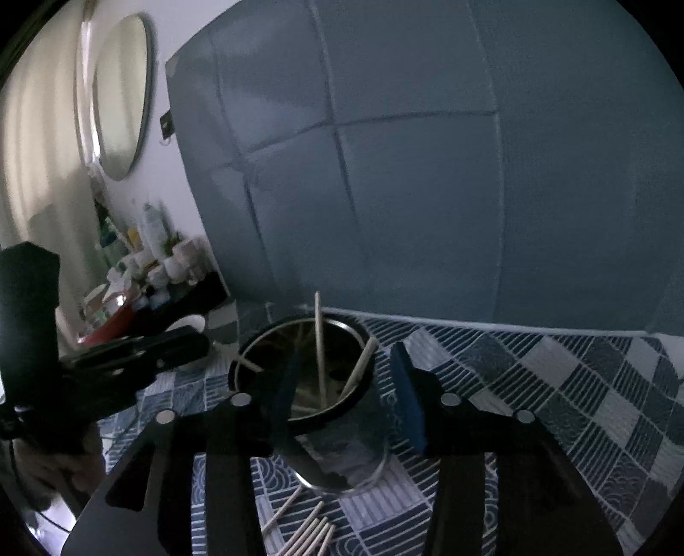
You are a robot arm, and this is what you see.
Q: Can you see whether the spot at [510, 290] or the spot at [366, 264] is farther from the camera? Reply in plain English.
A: The spot at [366, 264] is the more distant one.
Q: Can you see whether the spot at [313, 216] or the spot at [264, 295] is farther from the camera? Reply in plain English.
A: The spot at [264, 295] is the more distant one.
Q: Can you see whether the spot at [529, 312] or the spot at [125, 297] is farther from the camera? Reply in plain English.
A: The spot at [125, 297] is the more distant one.
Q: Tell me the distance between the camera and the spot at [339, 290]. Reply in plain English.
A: Maybe 0.461 metres.
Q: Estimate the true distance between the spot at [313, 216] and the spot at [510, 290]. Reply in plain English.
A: It comes to 0.317 metres.
